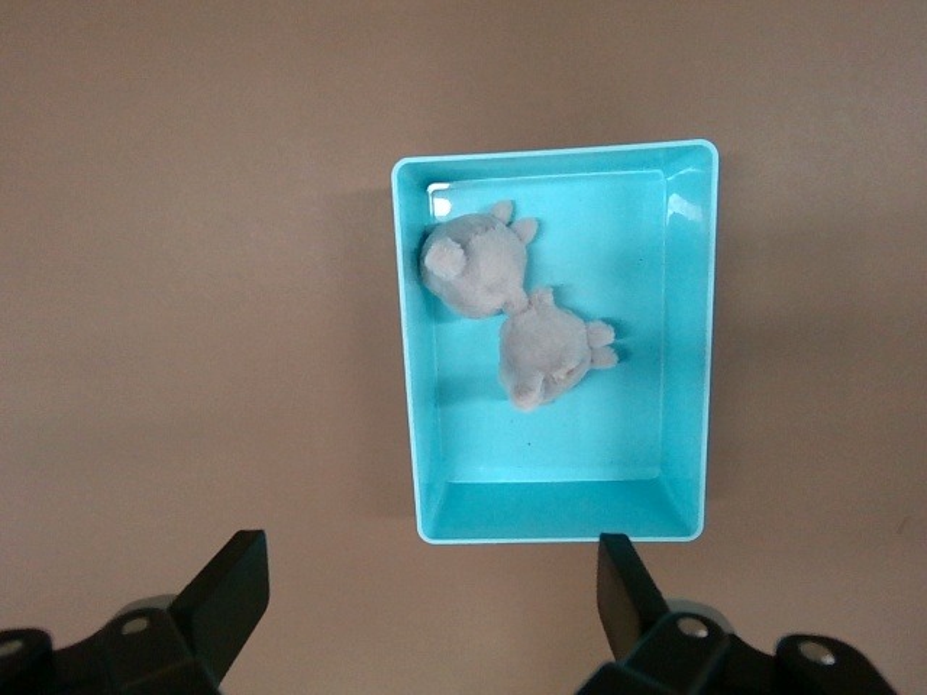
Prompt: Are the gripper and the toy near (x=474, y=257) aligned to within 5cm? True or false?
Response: false

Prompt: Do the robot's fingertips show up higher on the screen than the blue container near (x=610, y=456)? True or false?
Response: false

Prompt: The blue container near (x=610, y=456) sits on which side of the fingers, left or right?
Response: right

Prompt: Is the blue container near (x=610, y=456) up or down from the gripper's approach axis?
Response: down

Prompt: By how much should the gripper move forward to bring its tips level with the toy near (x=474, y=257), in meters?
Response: approximately 0.307m

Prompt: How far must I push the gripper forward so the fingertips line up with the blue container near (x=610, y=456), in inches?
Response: approximately 15.6in

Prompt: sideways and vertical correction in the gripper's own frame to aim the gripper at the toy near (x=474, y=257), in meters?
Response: 0.015m right / 0.115m up

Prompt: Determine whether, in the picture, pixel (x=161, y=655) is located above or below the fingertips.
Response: below

